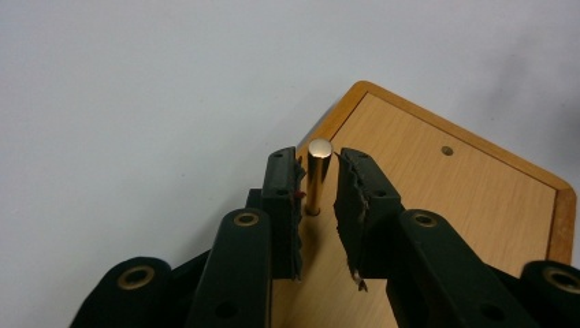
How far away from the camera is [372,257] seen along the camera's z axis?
3.07 inches

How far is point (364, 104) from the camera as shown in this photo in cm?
15.8

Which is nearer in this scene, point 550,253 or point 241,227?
point 241,227

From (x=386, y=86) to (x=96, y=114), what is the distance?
6.98 inches

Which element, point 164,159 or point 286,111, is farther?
point 286,111

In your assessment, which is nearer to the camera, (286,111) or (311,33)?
(286,111)

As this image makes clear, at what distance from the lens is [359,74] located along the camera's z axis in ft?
0.661

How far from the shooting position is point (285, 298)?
10.6 centimetres

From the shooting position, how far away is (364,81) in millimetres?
167

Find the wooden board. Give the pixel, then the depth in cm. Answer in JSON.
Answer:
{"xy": [438, 198], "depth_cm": 13.2}

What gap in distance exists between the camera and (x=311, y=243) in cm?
10.7

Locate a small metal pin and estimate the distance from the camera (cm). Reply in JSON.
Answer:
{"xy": [319, 174], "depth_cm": 8.9}

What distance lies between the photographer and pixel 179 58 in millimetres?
195

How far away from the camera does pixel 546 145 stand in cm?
18.2

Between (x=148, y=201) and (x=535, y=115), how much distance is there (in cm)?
24.1

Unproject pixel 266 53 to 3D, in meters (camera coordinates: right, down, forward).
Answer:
(-0.017, -0.076, 0.204)

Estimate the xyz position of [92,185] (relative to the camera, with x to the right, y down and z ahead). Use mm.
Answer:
(-96, 10, 143)

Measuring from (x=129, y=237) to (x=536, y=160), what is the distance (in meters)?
0.225

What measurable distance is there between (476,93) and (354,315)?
0.175 metres
